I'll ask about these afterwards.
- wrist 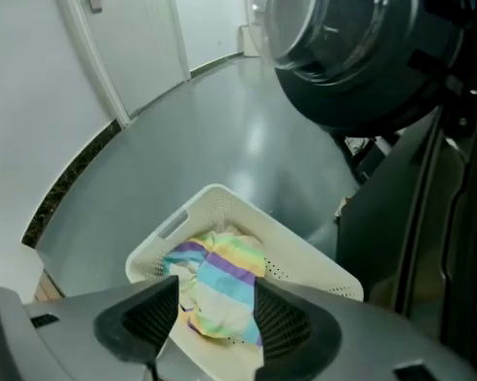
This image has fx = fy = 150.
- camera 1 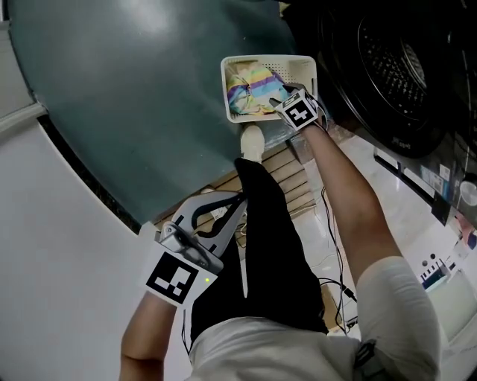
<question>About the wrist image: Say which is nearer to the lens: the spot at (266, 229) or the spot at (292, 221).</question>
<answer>Pretty sure it's the spot at (266, 229).</answer>
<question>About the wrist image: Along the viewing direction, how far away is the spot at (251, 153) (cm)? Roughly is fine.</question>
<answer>The spot at (251, 153) sits about 60 cm away.</answer>
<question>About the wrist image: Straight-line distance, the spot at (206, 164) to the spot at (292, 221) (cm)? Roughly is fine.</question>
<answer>37 cm or so.</answer>
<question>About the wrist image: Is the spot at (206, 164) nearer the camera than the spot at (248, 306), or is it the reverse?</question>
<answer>The spot at (248, 306) is in front.</answer>
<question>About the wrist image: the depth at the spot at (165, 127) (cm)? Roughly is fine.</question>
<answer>Its depth is about 78 cm.</answer>
